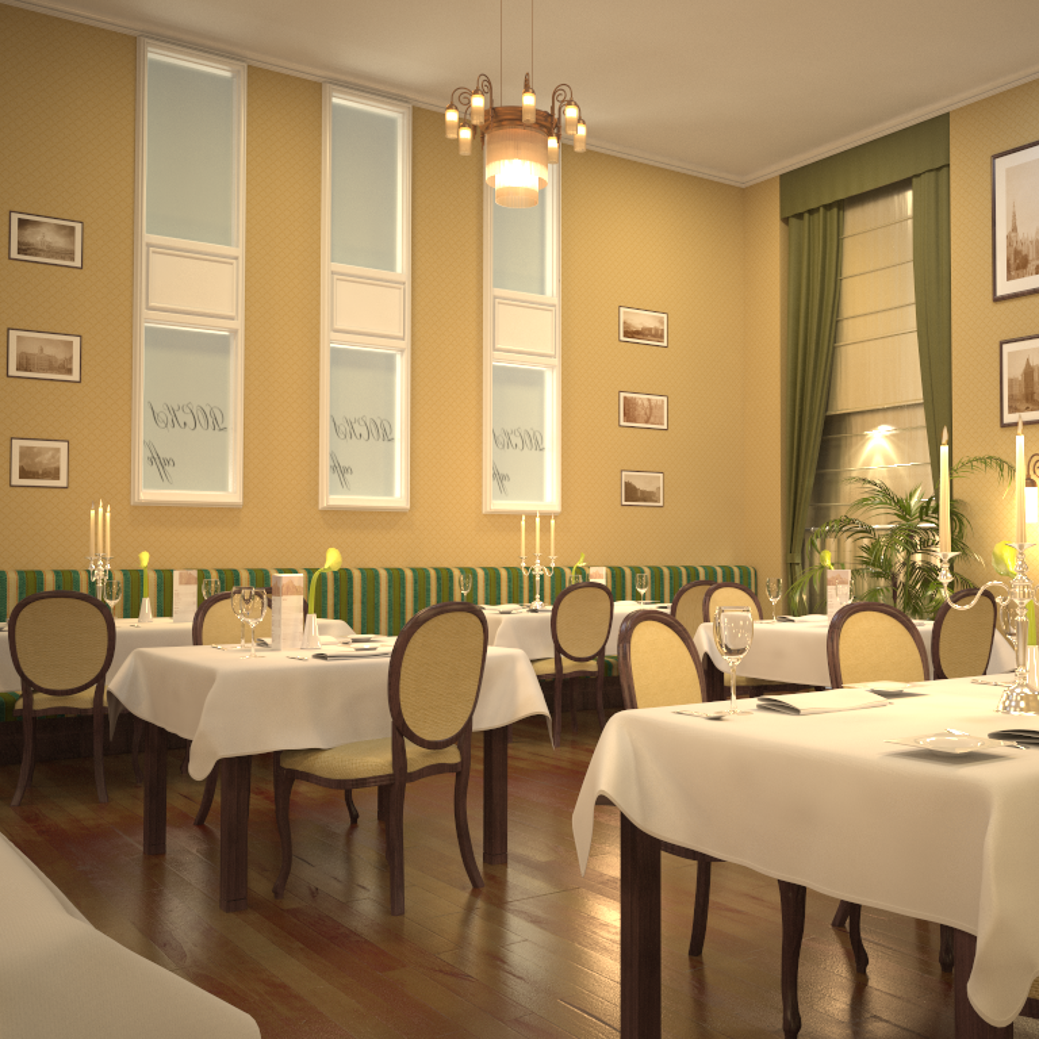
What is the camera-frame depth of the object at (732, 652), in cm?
258.1
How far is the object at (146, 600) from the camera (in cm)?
630.6
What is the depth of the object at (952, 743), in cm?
202.5
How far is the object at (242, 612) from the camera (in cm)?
452.5
